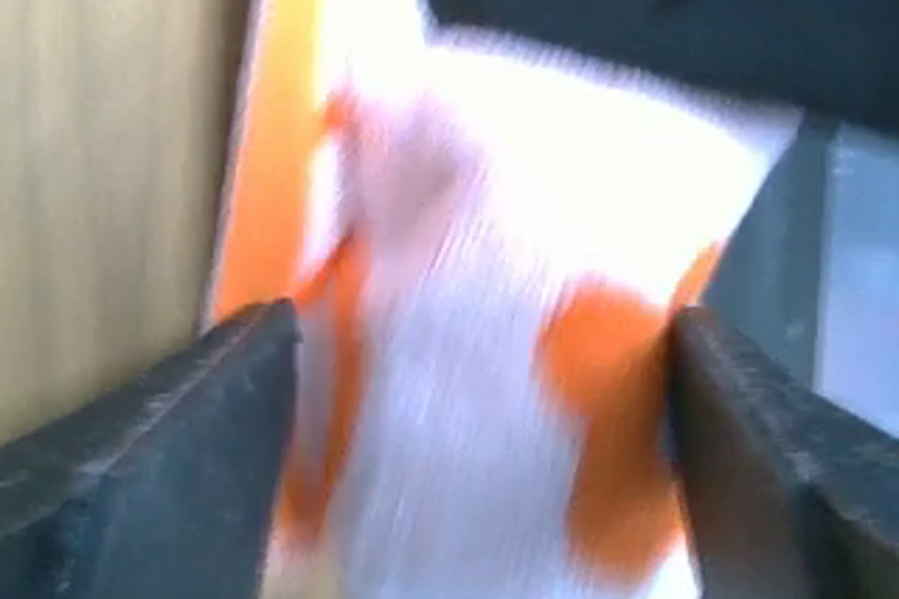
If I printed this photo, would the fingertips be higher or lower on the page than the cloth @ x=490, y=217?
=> lower
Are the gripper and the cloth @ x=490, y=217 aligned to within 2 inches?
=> yes
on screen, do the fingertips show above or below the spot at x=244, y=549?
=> above
